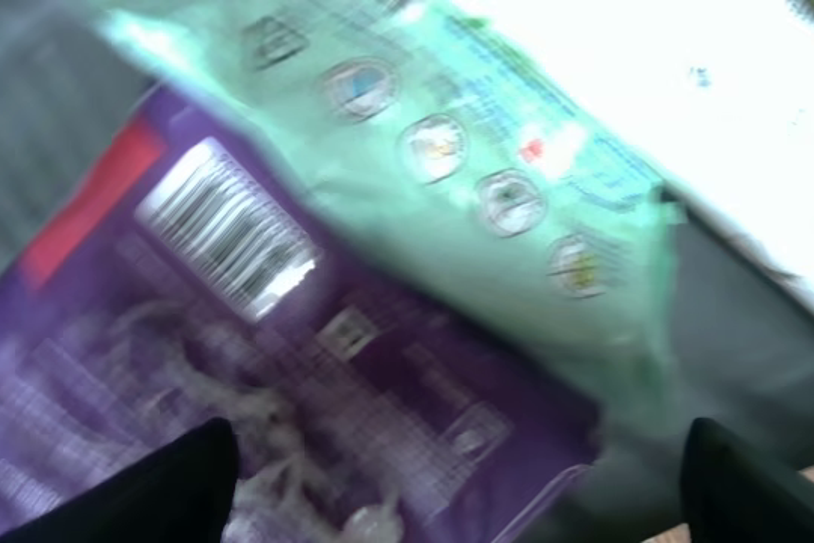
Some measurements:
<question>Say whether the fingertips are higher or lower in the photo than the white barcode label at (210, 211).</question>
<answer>lower</answer>
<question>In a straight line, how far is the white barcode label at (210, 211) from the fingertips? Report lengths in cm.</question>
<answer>7.3</answer>
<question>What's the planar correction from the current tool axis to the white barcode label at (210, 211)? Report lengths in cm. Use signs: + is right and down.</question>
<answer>(-5.3, -3.6)</answer>
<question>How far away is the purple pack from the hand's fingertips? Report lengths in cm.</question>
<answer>6.8</answer>
